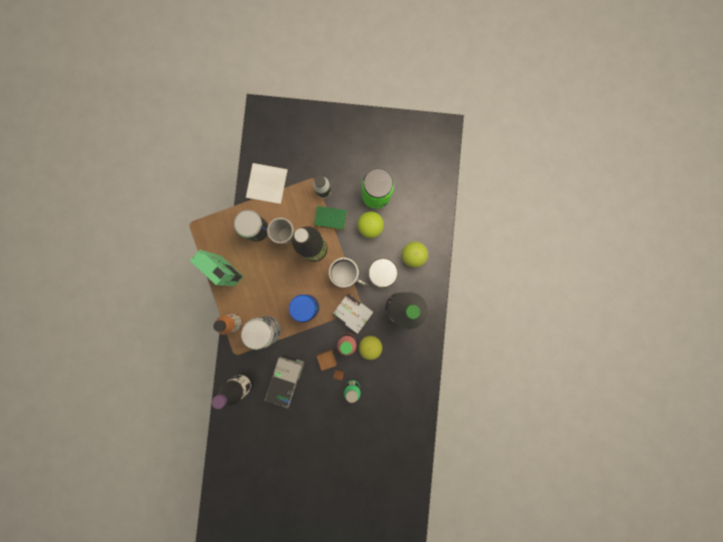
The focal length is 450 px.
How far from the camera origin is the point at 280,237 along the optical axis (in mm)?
1301

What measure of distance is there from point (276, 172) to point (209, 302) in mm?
1048

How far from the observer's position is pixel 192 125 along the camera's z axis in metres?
2.180

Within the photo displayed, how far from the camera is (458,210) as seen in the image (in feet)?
7.101

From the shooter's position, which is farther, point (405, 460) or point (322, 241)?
point (405, 460)

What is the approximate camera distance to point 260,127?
1.323 metres

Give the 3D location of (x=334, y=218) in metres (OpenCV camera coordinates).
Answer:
(-0.076, -0.151, 1.278)

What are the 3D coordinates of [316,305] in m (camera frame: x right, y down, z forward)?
(-0.121, 0.094, 1.214)

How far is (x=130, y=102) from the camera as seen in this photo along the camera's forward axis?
7.166 feet

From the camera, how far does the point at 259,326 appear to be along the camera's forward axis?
1.147m

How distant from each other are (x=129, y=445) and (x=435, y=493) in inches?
57.03

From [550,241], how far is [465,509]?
4.351 feet

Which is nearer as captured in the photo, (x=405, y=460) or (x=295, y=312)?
(x=295, y=312)

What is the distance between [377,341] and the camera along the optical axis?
124.5cm

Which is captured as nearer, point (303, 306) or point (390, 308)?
point (390, 308)

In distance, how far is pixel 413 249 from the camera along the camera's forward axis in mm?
1239

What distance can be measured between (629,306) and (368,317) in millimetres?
1541
